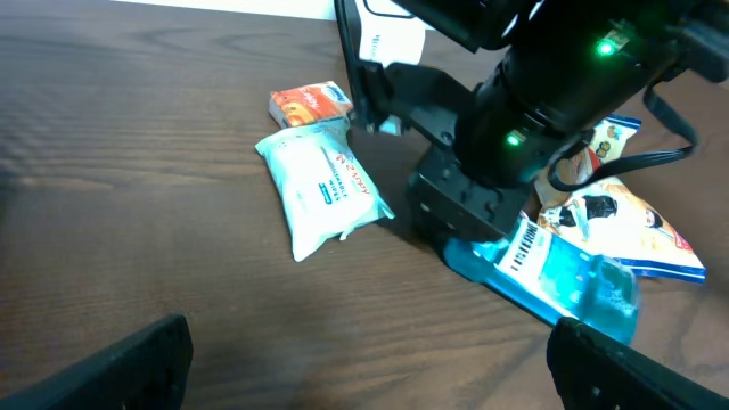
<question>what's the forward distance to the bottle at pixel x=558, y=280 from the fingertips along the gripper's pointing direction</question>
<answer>15.1 centimetres</answer>
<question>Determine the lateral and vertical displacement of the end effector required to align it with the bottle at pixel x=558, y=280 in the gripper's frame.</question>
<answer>right 14.3 centimetres, down 9.8 centimetres</answer>
